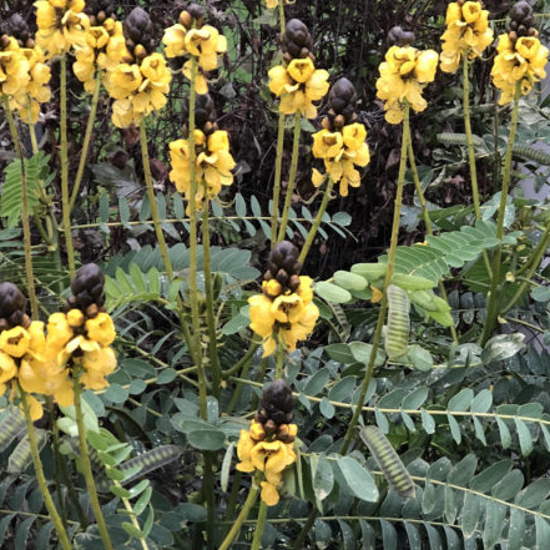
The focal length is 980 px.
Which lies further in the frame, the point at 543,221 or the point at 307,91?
the point at 543,221

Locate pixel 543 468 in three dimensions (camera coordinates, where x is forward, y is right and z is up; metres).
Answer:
(2.02, 0.55, -0.40)

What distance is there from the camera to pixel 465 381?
198cm

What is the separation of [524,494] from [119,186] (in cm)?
150

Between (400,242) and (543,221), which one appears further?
(400,242)

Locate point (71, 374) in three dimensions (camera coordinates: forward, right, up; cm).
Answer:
(111, -23, -11)

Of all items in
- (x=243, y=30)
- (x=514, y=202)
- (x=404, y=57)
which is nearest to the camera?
(x=404, y=57)

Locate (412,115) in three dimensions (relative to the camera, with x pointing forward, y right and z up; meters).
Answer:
(3.45, 0.48, 0.56)

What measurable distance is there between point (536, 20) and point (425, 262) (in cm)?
154

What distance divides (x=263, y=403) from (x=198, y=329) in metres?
0.45

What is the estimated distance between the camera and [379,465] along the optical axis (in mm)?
1466

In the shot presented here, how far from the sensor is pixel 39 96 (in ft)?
5.74

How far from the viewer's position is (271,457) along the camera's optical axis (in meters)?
1.23

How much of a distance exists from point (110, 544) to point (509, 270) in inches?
44.1

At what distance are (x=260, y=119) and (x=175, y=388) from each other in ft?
4.40

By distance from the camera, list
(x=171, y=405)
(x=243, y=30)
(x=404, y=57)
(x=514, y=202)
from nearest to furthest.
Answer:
1. (x=404, y=57)
2. (x=171, y=405)
3. (x=514, y=202)
4. (x=243, y=30)

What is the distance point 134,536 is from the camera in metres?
1.48

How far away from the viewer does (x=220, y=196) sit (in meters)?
2.51

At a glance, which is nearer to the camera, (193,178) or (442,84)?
(193,178)

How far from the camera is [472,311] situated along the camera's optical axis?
2266mm

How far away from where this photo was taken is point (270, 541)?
167cm

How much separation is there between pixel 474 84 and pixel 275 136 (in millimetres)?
717

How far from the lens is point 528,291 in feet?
7.15
